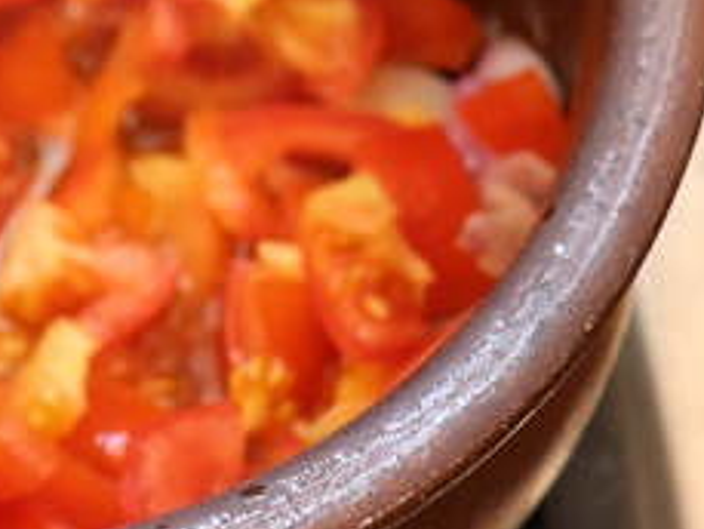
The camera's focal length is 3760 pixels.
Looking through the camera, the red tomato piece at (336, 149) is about 0.55 metres away.
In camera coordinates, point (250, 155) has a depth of 0.55 metres.
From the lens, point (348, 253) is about 0.54 metres away.
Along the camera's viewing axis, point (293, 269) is 0.54 metres out.
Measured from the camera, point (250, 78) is 0.57 metres away.
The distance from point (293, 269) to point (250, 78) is 0.04 metres.
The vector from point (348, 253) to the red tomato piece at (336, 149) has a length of 0.02 metres.
